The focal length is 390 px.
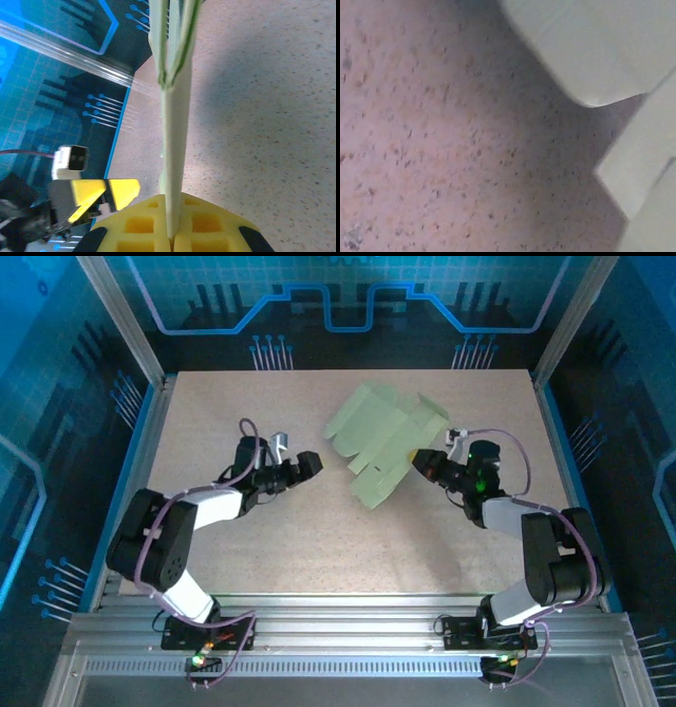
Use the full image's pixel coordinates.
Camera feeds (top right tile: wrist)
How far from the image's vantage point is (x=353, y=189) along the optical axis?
0.156 metres

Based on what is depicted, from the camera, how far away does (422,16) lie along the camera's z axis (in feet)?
0.644

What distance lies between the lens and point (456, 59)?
0.212 meters

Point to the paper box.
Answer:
(673, 12)

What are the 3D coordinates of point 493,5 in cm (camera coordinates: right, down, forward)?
(-0.9, -7.5, 24.4)

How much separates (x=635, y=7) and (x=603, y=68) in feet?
0.110

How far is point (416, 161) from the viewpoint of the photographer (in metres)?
0.182

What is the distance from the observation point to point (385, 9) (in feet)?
0.589

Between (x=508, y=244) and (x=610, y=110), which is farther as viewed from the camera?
(x=610, y=110)

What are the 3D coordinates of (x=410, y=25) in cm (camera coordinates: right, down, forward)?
(-4.8, -4.9, 19.0)

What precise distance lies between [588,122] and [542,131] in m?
0.069

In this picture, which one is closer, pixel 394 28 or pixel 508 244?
pixel 394 28

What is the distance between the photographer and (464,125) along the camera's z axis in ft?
0.690

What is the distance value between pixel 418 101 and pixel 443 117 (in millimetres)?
17

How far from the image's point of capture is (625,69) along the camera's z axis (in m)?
0.181

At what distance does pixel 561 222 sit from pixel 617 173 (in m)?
0.103

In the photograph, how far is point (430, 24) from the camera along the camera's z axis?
0.200m

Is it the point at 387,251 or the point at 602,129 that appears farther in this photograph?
the point at 602,129
